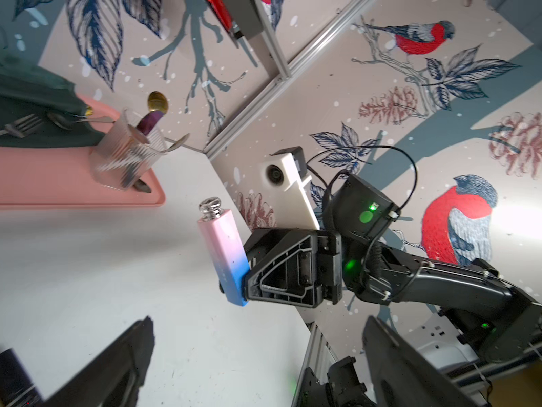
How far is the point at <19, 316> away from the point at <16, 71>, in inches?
14.8

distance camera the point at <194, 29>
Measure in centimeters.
54.4

